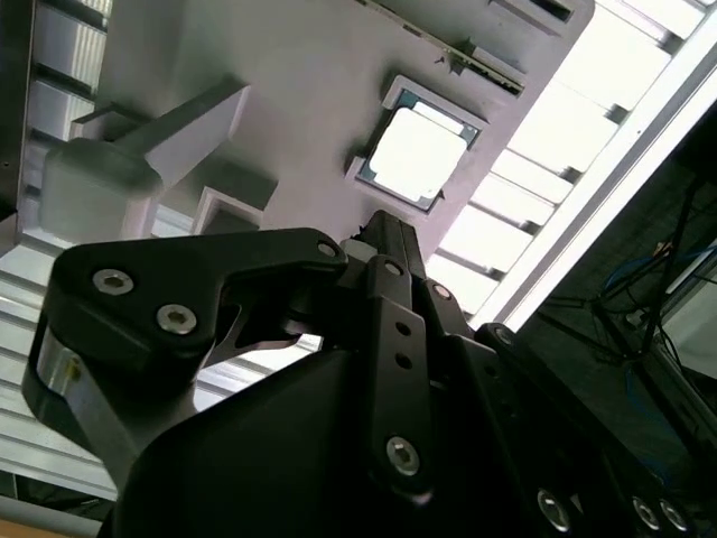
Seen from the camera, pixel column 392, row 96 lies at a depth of 9.0in.
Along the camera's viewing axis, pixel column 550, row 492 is 2.7in out.
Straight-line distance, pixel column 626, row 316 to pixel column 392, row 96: 50.4in.
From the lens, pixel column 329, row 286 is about 4.5in away.
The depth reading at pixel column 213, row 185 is 9.2in.
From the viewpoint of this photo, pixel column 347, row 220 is 11.0in away.
